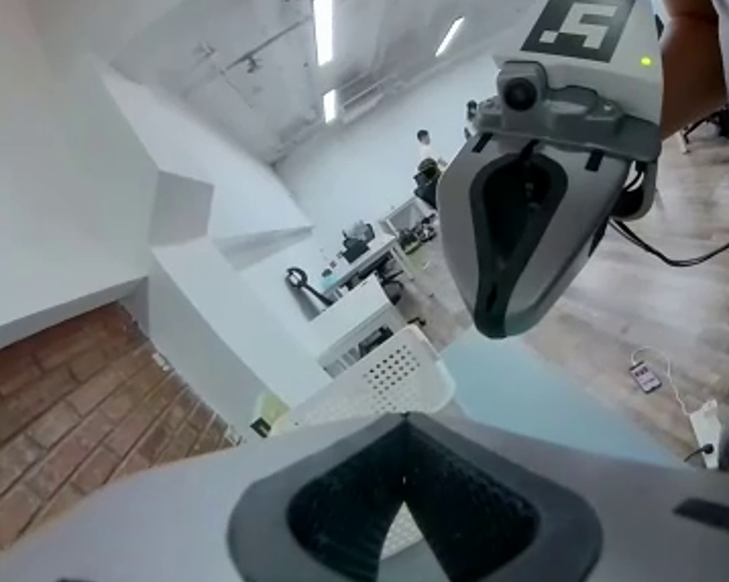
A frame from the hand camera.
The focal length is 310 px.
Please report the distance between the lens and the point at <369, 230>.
463.2 centimeters
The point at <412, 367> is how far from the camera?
57.9 centimeters
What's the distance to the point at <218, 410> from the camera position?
92.7 centimeters
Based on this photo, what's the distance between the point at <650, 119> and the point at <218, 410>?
112.6 centimeters
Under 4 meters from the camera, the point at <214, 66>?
Yes
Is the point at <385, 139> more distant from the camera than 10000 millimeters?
No
